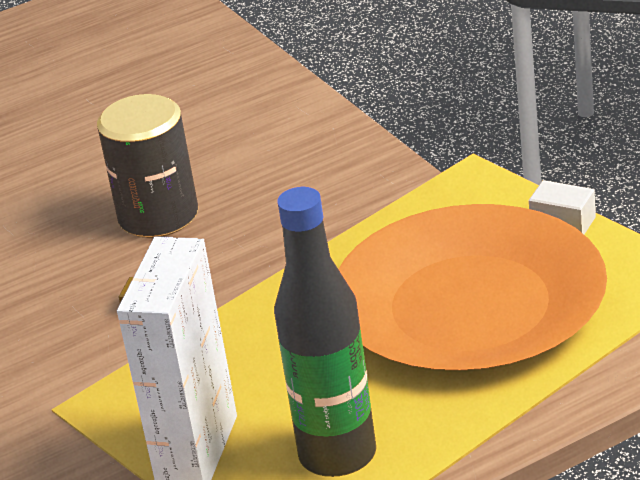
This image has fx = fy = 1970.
<question>What's nearer the camera in this picture, the surface at 168,385 or the plate seen at 473,286?</question>
<answer>The surface at 168,385.</answer>
<question>Of the two, the bottle seen at 321,346 and the block seen at 565,203, which is closest to the camera?</question>
<answer>The bottle.</answer>
<question>Estimate the extra distance from the camera to the surface at 337,56 compared with the can seen at 148,165. Give it in metres.</question>
<answer>2.05 m.</answer>
<question>Between the surface at 177,78 and the surface at 331,267, which is at greater depth?</question>
<answer>The surface at 177,78.</answer>
<question>Which one is closer up, the surface at 513,267 or the surface at 182,390?</question>
<answer>The surface at 182,390.</answer>
<question>The surface at 527,276 is less than 4 m from camera, true?</question>
<answer>Yes.</answer>
<question>how far is the plate seen at 473,286 from the bottle seen at 321,346 in real life
Give it in metres.</question>
<answer>0.27 m.</answer>
<question>how far the surface at 337,56 from the can seen at 148,165
Give it in metres.</question>
<answer>2.08 m.</answer>
